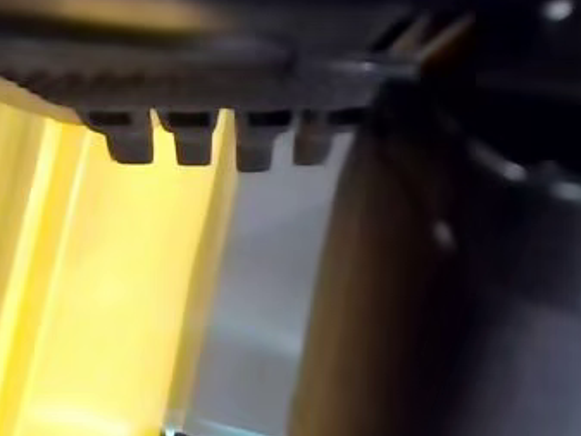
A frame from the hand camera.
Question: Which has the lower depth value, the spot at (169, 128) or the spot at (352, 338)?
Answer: the spot at (352, 338)

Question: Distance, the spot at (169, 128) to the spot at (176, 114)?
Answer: 11 millimetres

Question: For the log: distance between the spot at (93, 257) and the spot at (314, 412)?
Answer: 120 millimetres

